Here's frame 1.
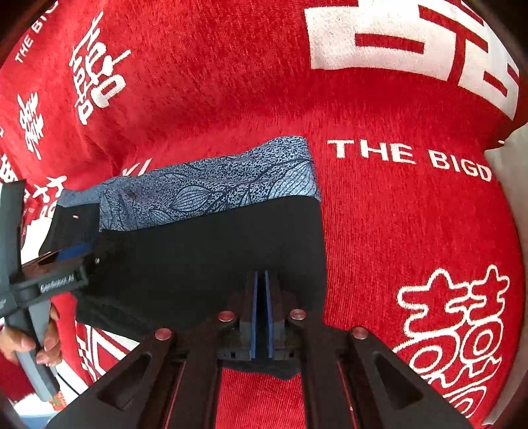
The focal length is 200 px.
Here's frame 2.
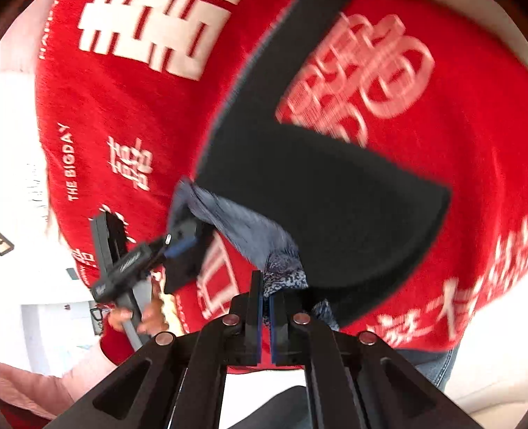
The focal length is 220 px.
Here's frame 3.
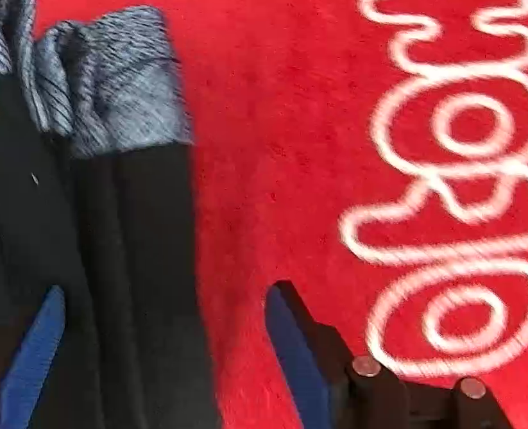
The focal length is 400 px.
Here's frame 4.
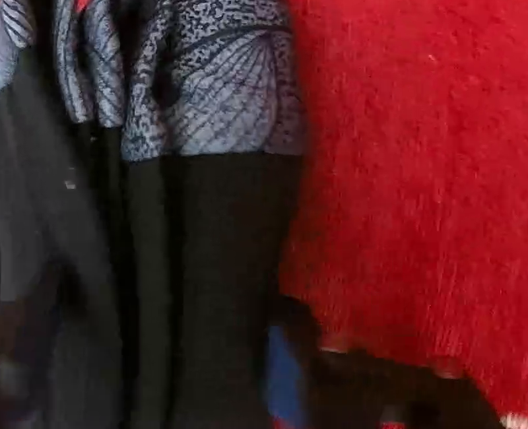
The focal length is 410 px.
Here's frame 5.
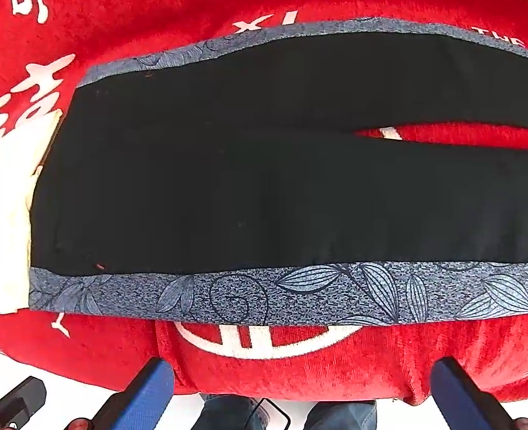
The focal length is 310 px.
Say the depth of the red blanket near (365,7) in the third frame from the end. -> 6.0 inches
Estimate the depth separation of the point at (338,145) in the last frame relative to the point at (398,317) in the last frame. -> 1.6 inches
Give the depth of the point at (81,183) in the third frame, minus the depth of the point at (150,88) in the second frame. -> -9.8 inches
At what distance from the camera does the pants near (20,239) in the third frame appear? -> 4.4 inches
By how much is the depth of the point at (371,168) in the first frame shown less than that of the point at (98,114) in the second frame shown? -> 8.1 inches
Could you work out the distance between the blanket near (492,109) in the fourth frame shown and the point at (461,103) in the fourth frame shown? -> 0.3 inches
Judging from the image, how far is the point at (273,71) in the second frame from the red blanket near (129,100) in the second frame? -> 13.2 inches
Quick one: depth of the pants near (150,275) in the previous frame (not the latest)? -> 3.7 inches
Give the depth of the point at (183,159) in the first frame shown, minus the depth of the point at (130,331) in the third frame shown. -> 5.1 inches
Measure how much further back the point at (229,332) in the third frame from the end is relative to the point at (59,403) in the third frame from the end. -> 2.3 inches
